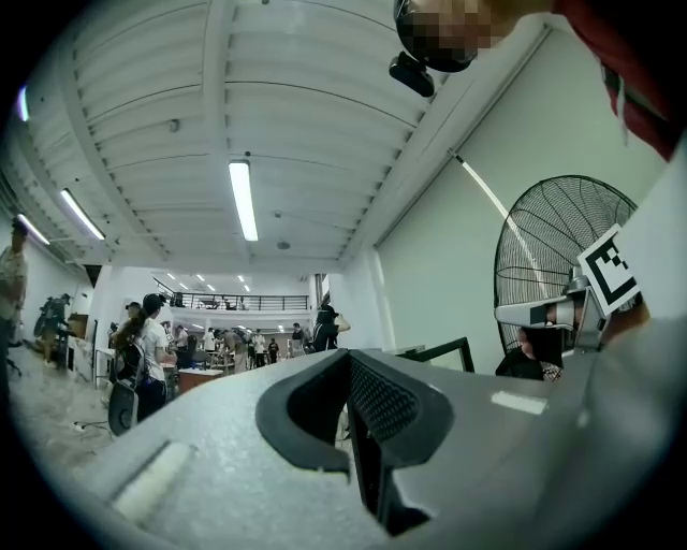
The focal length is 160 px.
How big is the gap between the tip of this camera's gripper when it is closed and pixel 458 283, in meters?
1.543

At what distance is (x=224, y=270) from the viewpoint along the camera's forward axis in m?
2.738

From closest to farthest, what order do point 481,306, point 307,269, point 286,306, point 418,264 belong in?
point 481,306
point 418,264
point 307,269
point 286,306

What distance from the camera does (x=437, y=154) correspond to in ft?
4.261

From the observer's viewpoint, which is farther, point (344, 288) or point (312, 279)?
point (312, 279)

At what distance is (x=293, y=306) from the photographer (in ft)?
15.842

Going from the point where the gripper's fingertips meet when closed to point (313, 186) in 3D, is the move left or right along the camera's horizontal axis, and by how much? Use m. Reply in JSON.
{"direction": "left", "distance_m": 0.398}

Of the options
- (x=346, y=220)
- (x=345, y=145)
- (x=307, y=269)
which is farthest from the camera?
(x=307, y=269)

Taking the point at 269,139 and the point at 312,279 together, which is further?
the point at 312,279

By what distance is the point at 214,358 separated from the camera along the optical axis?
108.98 inches

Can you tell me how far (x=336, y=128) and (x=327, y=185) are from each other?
688 millimetres

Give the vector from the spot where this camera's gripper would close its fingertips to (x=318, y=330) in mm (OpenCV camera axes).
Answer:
(-335, 655, 1724)

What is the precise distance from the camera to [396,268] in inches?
84.40

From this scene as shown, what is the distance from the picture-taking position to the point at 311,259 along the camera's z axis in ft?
11.018

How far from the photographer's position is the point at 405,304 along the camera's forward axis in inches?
76.37

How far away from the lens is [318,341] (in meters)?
1.778

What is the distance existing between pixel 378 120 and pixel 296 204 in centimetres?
139.2

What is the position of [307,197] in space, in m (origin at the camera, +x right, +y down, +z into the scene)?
(-0.495, -0.951, 1.958)

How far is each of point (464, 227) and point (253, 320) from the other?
544.8 centimetres

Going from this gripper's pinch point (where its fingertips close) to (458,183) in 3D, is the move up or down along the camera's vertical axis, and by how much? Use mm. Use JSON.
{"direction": "up", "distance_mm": 880}

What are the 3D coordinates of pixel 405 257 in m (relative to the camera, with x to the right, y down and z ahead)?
(0.754, -0.169, 1.984)

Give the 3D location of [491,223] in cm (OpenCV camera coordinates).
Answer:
(114.2, -36.7, 99.5)

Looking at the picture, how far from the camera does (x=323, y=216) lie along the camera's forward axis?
2.328 metres

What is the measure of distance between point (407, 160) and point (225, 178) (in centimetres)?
203.7

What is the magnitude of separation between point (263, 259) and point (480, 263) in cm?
335.6

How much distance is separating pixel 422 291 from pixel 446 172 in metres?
1.303
